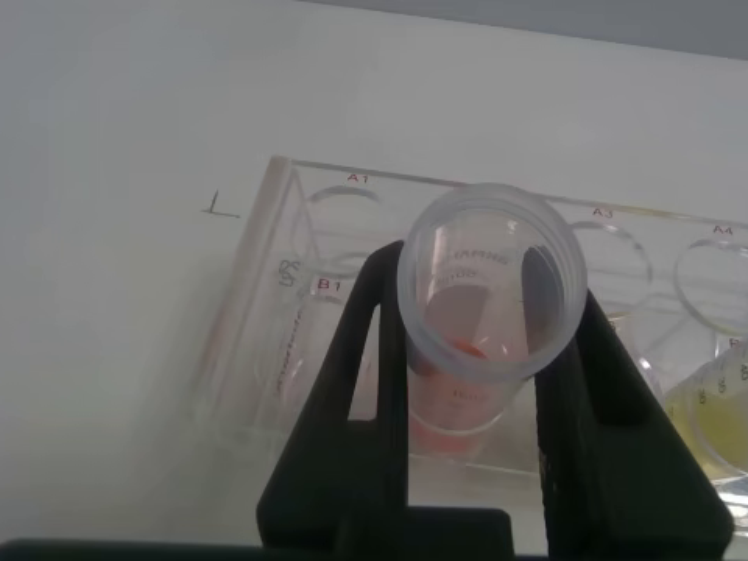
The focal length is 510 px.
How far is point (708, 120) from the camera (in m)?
0.271
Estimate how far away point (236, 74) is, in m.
0.278
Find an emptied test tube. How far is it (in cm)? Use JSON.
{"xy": [493, 259], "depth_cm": 11.3}
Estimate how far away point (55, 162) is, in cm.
24.5
